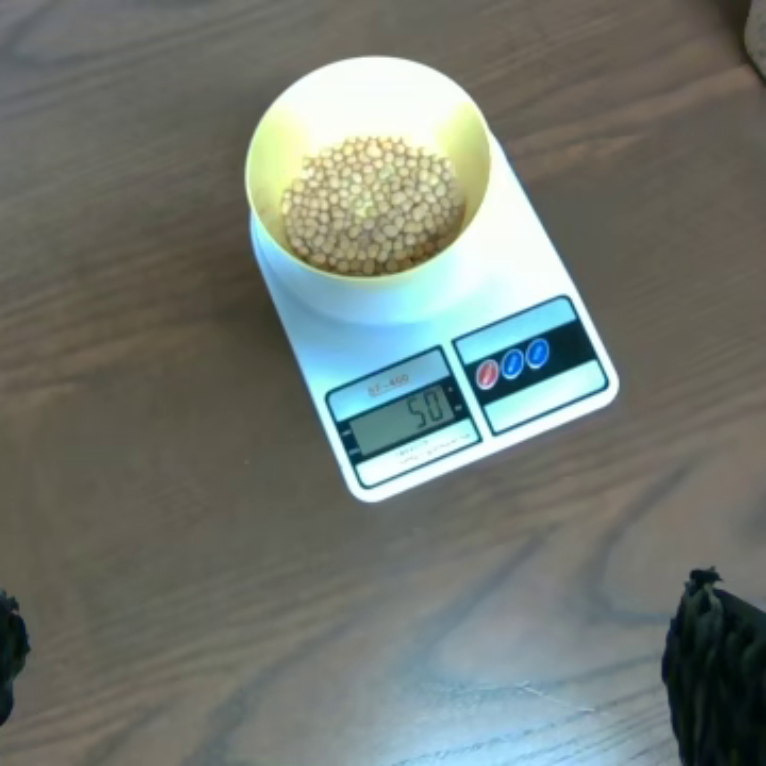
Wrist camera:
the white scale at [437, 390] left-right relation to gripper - right
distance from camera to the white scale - 14.3 in
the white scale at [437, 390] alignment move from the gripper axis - right: 1.8 in / down: 3.6 in
